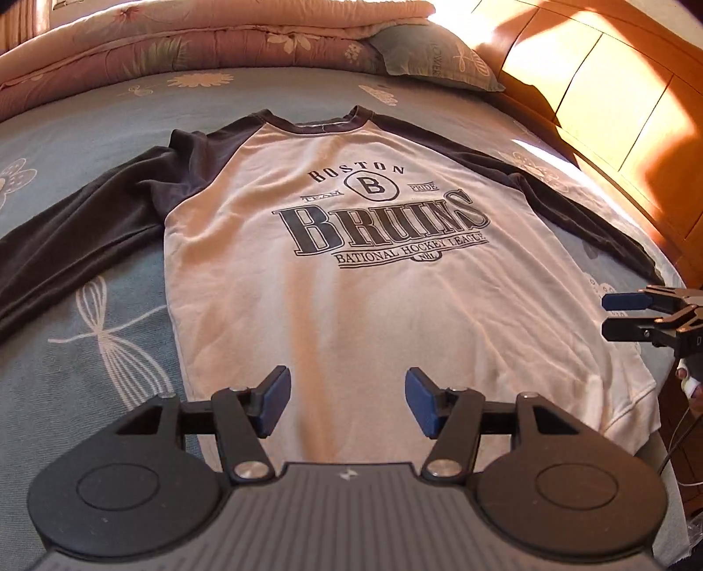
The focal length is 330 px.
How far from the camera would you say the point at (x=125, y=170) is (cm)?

Approximately 25.6 centimeters.

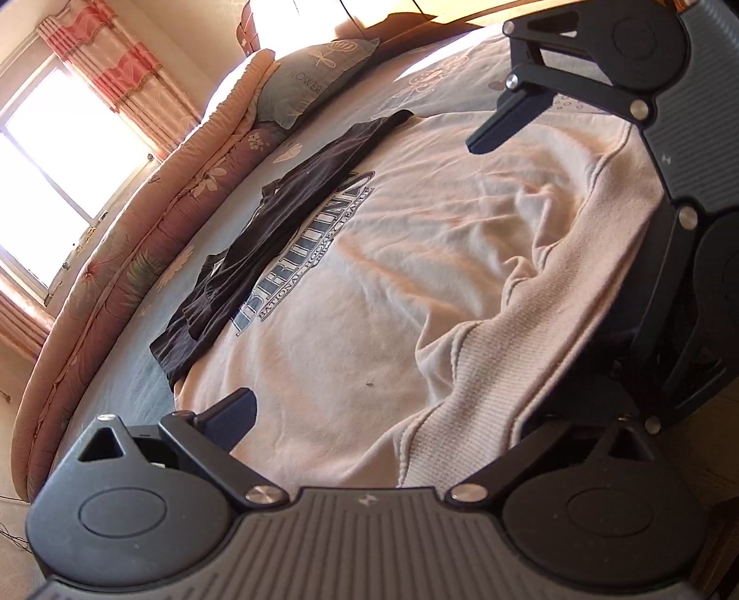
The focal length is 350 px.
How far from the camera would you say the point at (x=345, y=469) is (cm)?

Approximately 17.0 centimeters.

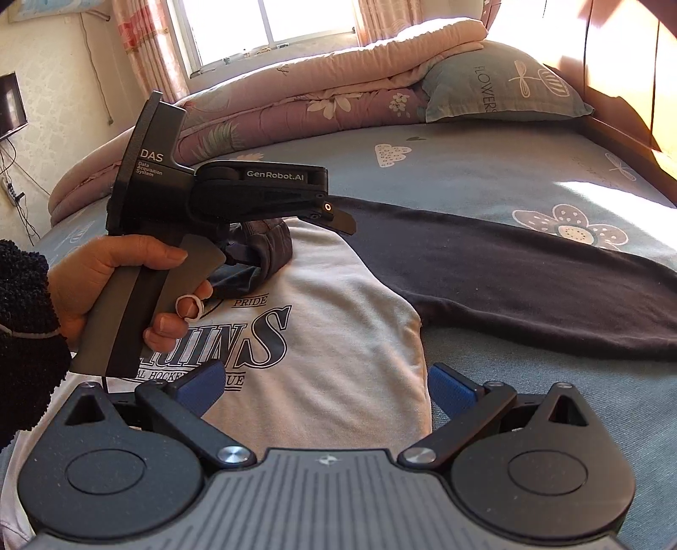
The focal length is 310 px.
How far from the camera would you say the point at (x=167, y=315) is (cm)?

Approximately 19.7 centimeters.

